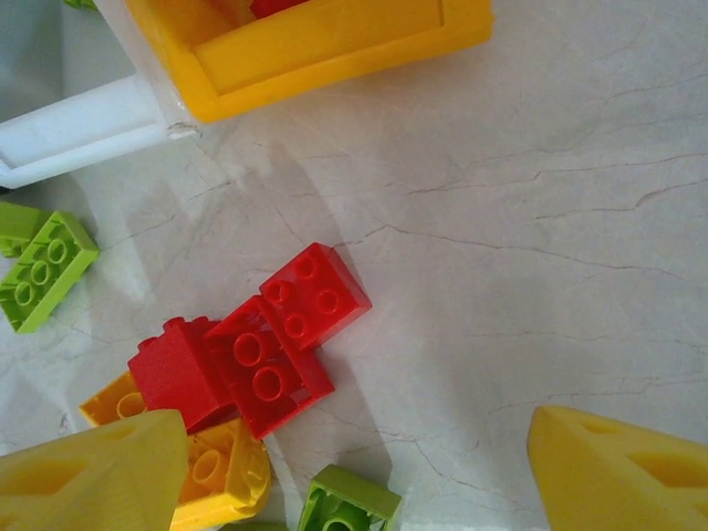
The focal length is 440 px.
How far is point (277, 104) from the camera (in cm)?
20.5
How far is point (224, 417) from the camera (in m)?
0.183
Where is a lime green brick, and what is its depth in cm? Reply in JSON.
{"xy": [60, 253], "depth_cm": 23.4}
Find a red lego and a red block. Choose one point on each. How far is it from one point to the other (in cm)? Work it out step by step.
Red lego: at (173, 371), depth ≈ 17.3 cm
Red block: at (315, 298), depth ≈ 16.7 cm
Offset across the image ≈ 6.5 cm
Depth offset = 17.3 − 16.7 = 0.6 cm
Distance = √(offset across the image² + depth offset²) = √(6.5² + 0.6²) = 6.5 cm
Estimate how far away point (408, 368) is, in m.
0.173
